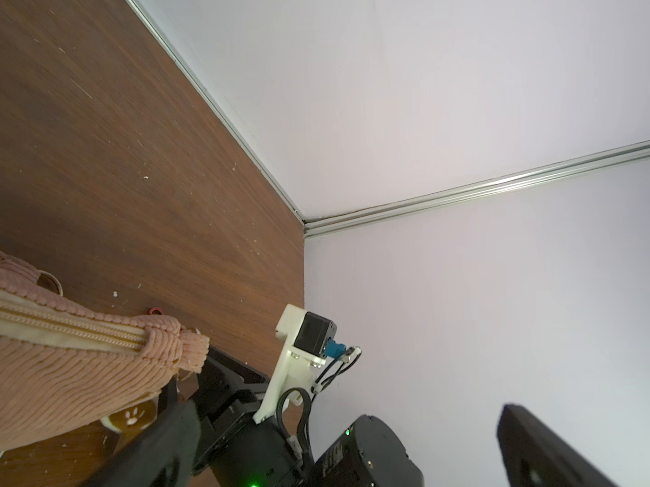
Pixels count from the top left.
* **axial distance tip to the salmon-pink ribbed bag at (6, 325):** 0.043 m
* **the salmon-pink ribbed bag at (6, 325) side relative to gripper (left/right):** Left
